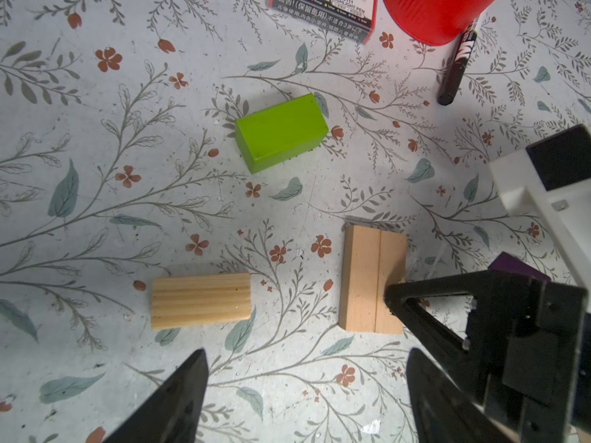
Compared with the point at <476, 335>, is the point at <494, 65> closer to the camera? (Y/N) N.
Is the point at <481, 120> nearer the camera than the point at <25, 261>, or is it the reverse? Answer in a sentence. Between the point at <25, 261> and the point at <481, 120>, the nearer to the camera turns out to be the point at <25, 261>.
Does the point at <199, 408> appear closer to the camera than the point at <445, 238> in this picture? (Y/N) Y.
